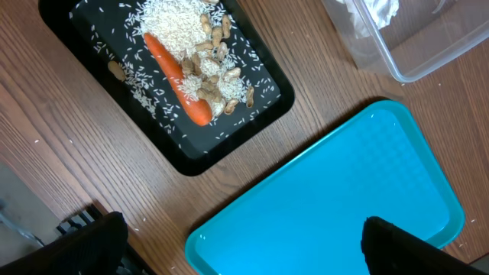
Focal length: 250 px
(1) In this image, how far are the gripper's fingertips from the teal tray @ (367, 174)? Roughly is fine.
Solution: The teal tray @ (367, 174) is 14 in away.
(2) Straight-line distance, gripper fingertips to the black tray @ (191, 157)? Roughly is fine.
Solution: I estimate 11 in.
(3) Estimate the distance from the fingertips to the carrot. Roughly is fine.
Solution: 10 in from the fingertips.
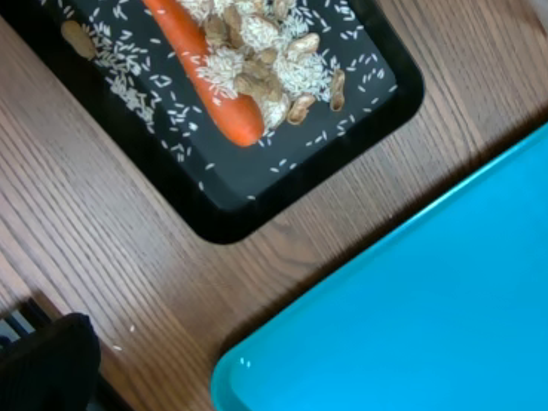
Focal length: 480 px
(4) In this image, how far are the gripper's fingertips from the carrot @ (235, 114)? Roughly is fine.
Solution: The carrot is 10 in away.
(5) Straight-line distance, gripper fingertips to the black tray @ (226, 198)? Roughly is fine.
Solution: I estimate 11 in.
